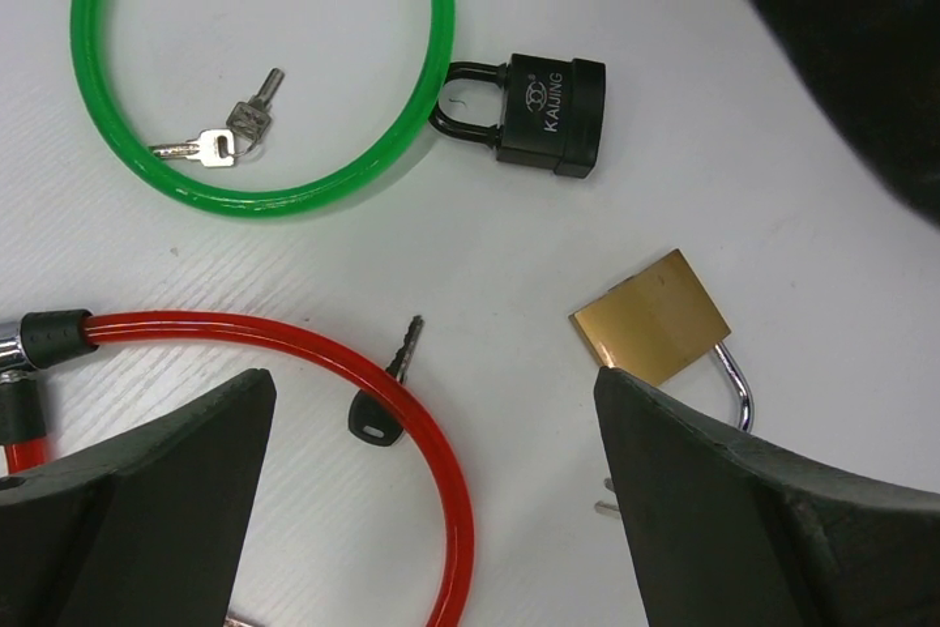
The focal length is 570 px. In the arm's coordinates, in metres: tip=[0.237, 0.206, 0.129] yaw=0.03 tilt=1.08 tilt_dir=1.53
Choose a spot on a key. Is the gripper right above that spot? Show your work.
Key: pixel (209, 149)
Going straight down, the gripper lands at: (406, 398)
Gap right in the image ≈ -0.096 m
Gap up in the image ≈ 0.118 m
Image right, in the arm's axes = (cos(yaw), sin(yaw)) = (cos(0.03), sin(0.03)) = (1.000, 0.030)
Image up, in the arm's axes = (-sin(yaw), cos(yaw)) = (-0.030, 1.000)
Move = gap right × image right + gap up × image up = -0.096 × (1.000, 0.030) + 0.118 × (-0.030, 1.000) = (-0.100, 0.115) m
Target = tip + move = (0.237, 0.206) + (-0.100, 0.115) = (0.137, 0.321) m
Distance to move = √((-0.100)² + 0.115²) = 0.152 m
Lined up (within 0.02 m)? 0.152 ≥ 0.02, so no
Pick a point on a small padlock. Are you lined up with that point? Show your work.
Small padlock: pixel (545, 136)
Going straight down, the gripper lands at: (406, 398)
Gap right in the image ≈ 0.065 m
Gap up in the image ≈ 0.124 m
Image right, in the arm's axes = (cos(yaw), sin(yaw)) = (cos(0.03), sin(0.03)) = (1.000, 0.030)
Image up, in the arm's axes = (-sin(yaw), cos(yaw)) = (-0.030, 1.000)
Move = gap right × image right + gap up × image up = 0.065 × (1.000, 0.030) + 0.124 × (-0.030, 1.000) = (0.061, 0.126) m
Target = tip + move = (0.237, 0.206) + (0.061, 0.126) = (0.298, 0.332) m
Distance to move = √(0.061² + 0.126²) = 0.140 m
Lined up (within 0.02 m)? 0.140 ≥ 0.02, so no
